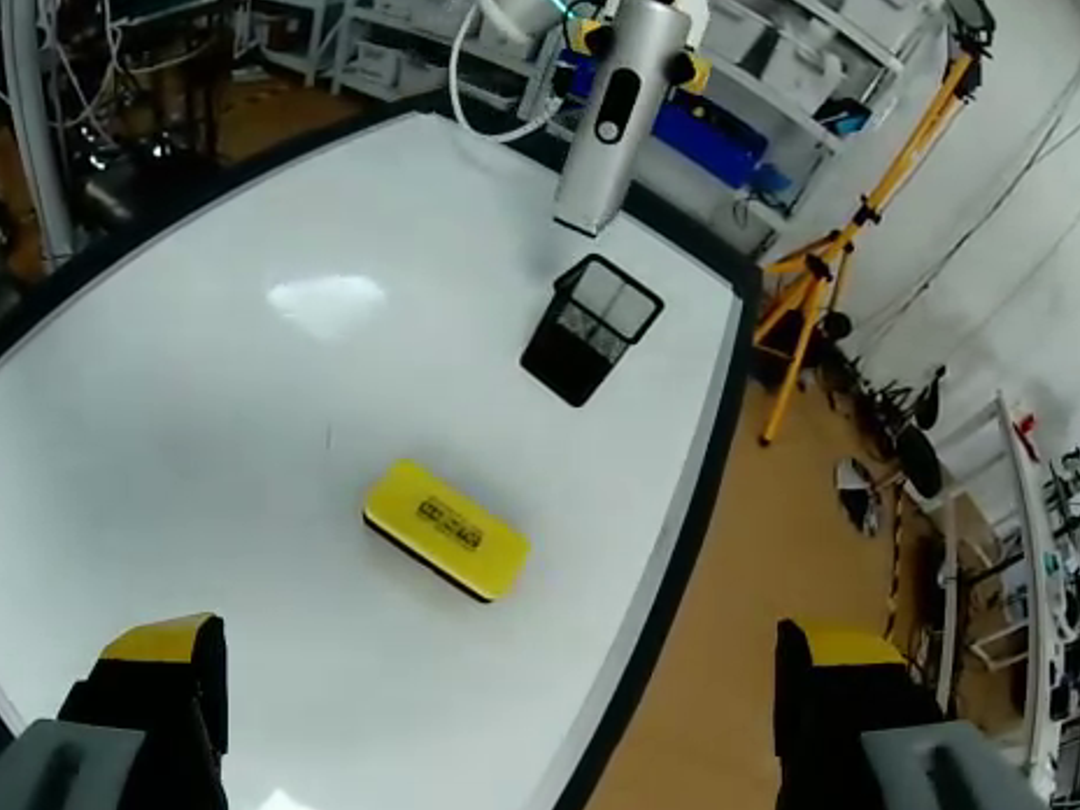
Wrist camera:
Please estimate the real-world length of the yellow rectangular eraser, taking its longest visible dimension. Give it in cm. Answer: 10.9
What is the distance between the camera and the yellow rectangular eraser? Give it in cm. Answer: 31.0
